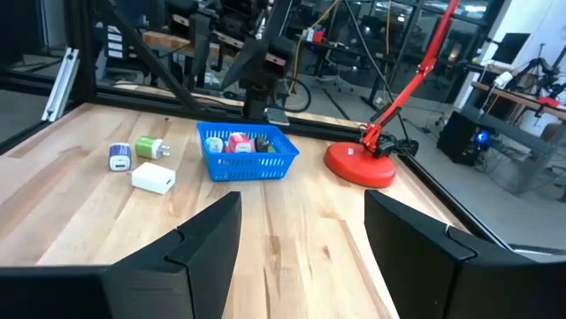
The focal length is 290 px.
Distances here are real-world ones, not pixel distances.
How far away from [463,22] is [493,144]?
228.6cm

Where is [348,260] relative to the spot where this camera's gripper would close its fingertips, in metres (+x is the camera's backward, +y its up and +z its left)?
(-0.256, -0.112, -0.075)

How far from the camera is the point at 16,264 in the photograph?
268 millimetres

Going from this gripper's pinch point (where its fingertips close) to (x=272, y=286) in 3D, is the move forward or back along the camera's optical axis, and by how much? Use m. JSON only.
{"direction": "forward", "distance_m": 0.198}

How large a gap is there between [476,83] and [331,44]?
72.31 inches

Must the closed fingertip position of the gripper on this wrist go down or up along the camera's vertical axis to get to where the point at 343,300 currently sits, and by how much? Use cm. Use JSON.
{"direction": "down", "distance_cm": 13.7}

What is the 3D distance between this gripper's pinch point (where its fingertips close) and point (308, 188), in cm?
38.9

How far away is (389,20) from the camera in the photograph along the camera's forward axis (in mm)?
4425

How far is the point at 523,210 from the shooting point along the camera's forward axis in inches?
96.71

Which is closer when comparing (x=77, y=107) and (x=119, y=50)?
(x=77, y=107)

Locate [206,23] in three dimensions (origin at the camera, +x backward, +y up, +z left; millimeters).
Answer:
(-378, 175, 98)

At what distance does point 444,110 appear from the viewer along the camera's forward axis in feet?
14.691

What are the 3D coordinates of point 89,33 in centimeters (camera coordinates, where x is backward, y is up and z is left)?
(-54.8, 23.7, 36.7)

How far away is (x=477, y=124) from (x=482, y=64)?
1.016m

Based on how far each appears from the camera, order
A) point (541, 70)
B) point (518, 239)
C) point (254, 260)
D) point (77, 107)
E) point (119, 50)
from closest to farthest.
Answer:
point (254, 260) → point (77, 107) → point (119, 50) → point (518, 239) → point (541, 70)

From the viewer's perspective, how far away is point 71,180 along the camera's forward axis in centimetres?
38.3

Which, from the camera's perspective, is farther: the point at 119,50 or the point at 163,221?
the point at 119,50

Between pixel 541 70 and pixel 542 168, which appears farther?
pixel 541 70

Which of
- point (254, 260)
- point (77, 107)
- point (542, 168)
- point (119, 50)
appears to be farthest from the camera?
point (542, 168)

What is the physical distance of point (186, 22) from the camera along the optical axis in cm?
39.5

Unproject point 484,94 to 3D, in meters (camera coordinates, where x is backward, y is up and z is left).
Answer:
(-3.337, 0.730, -2.379)

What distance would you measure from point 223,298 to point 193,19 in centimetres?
37.7

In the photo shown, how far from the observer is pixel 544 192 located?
2876 millimetres

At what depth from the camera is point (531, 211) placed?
247.7 centimetres

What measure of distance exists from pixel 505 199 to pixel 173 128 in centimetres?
301.7

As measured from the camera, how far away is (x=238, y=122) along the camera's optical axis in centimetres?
65.2

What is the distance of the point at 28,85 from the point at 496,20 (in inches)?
205.24
